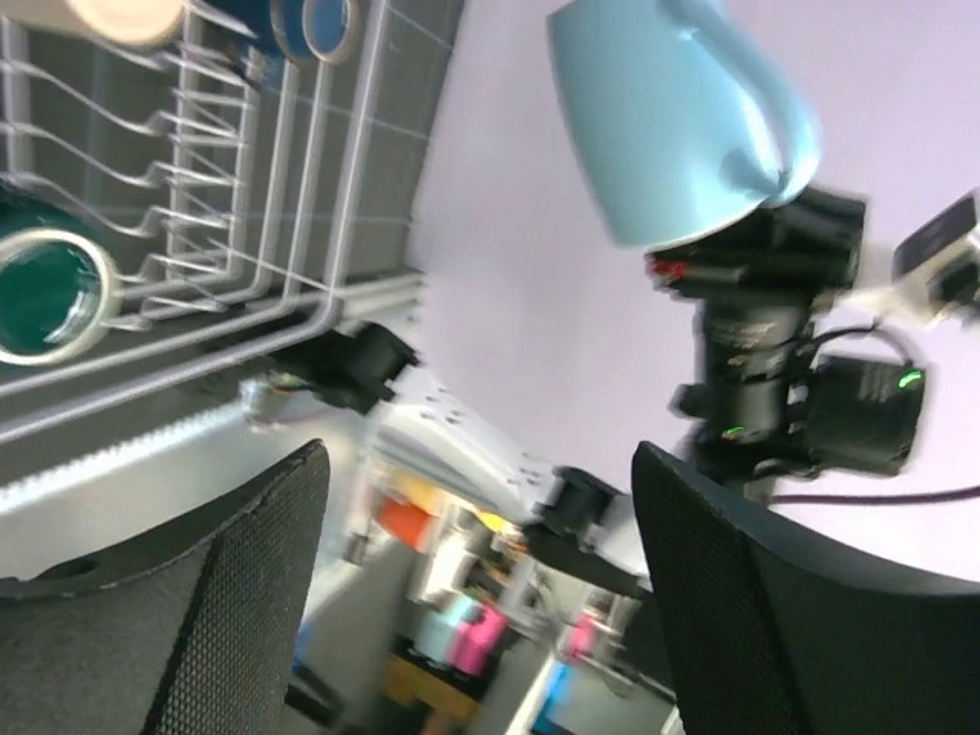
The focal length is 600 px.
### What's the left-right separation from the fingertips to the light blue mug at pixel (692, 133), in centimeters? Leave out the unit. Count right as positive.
8.5

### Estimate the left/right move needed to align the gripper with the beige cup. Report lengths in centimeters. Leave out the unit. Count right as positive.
-15.2

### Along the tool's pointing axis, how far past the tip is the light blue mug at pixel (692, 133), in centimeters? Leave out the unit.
14.2

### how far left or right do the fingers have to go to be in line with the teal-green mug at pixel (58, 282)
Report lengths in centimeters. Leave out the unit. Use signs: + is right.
-20.7

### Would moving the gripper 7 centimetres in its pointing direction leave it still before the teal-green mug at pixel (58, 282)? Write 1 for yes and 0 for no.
1

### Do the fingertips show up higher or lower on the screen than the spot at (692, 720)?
higher

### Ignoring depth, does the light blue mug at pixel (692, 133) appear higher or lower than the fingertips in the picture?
higher

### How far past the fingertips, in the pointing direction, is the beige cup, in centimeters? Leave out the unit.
16.2

